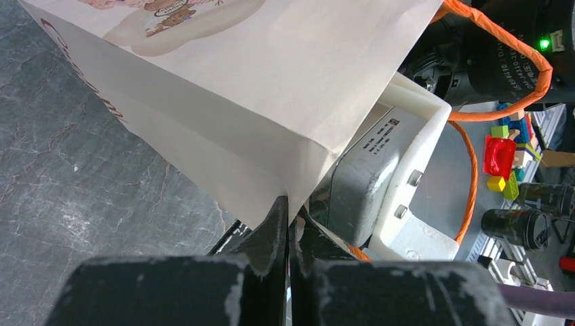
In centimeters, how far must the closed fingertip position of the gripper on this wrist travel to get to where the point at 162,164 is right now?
21.7

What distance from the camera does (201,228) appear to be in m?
0.339

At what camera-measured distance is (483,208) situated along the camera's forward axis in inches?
26.52

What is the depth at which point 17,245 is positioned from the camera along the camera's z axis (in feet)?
0.837

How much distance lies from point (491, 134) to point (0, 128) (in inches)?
33.48

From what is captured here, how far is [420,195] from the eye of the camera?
0.551 meters

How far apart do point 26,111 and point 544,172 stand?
357.8 centimetres

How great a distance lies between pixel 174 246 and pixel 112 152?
11.8 cm

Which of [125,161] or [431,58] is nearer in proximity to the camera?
[431,58]

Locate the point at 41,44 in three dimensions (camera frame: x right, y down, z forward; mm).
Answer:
(-225, -107, 260)

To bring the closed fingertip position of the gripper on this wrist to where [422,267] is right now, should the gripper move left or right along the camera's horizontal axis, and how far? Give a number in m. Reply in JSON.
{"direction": "right", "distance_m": 0.017}

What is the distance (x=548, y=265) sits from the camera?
3.101 m

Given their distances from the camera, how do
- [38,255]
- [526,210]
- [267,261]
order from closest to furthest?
1. [267,261]
2. [38,255]
3. [526,210]

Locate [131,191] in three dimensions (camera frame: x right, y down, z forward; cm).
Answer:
(-16.5, 2.8, 30.1)

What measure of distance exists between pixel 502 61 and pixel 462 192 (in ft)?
1.892

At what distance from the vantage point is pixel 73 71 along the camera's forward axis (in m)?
0.273

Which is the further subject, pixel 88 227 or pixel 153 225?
pixel 153 225

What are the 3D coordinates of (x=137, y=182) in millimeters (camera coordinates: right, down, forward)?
(-160, 19, 304)

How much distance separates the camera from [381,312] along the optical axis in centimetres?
3.0

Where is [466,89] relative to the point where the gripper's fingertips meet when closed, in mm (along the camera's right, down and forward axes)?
(98, -60, 11)

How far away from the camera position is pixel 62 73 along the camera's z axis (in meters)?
0.269

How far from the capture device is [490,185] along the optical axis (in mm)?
678

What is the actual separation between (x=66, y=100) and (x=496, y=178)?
31.57 inches

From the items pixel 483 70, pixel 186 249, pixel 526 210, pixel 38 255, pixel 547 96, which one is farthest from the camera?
pixel 526 210

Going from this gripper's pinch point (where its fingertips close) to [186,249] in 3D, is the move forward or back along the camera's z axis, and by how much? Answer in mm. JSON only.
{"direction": "forward", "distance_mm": 181}

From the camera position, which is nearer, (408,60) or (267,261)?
(267,261)

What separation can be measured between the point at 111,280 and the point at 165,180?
30.9cm
